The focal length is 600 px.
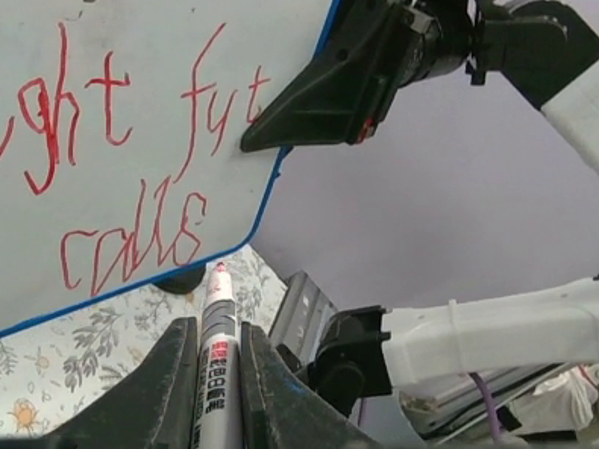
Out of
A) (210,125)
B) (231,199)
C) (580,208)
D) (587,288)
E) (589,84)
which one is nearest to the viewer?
(210,125)

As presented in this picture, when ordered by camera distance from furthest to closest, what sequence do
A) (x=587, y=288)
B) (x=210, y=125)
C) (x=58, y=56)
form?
(x=587, y=288) → (x=210, y=125) → (x=58, y=56)

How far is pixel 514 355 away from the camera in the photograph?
52.7cm

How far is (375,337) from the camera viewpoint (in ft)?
1.803

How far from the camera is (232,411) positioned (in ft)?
0.352

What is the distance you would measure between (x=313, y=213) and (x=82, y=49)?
60.9 centimetres

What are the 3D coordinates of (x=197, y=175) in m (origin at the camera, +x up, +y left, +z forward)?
(0.030, 0.062, 0.361)

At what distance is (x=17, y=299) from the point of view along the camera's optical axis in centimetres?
30.7

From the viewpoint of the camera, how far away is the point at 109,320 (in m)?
0.506

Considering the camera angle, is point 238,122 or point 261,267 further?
point 261,267

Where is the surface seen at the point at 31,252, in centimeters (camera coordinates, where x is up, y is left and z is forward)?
(-1.4, 14.0, 29.5)

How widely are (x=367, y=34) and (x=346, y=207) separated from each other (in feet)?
1.567

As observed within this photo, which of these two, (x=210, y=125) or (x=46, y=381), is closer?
(x=210, y=125)

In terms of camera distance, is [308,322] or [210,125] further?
[308,322]

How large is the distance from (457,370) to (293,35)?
0.340 m

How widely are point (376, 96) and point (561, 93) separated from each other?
5.52 inches

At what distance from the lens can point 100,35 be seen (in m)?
0.252

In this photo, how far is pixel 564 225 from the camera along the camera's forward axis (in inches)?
31.41

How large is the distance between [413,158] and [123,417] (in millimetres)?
744

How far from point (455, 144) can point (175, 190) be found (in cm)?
51.2

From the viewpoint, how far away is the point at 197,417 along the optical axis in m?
0.106

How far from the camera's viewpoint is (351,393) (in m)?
0.552

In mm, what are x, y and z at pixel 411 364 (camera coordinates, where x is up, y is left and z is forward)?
(-127, -100, 548)
